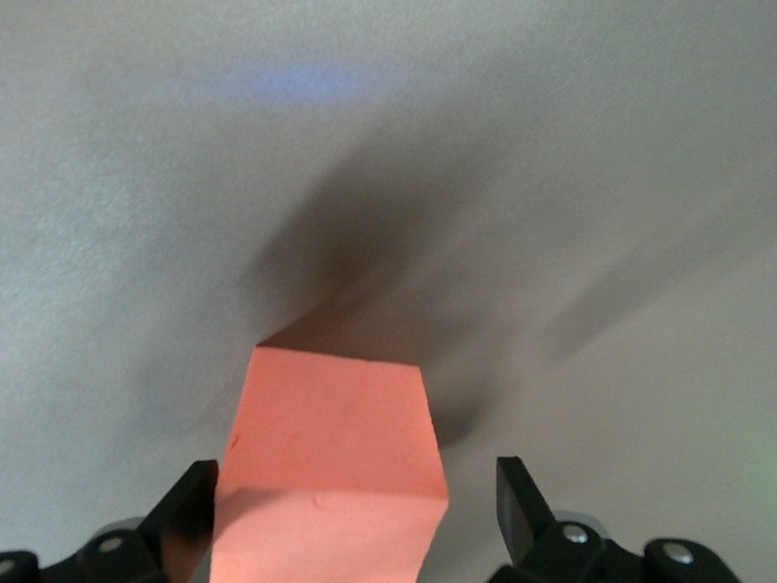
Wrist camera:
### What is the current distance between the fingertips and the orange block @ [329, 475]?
~0.045 m

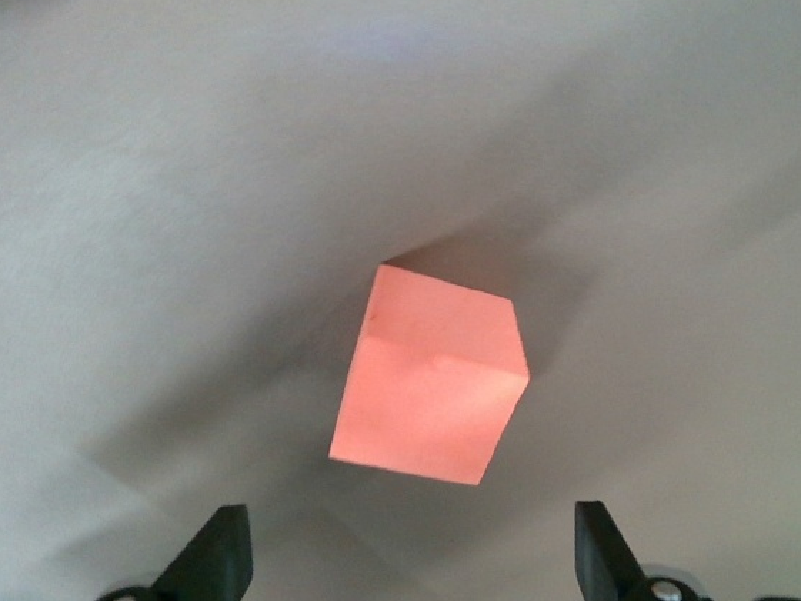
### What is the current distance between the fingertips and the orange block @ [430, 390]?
~0.038 m

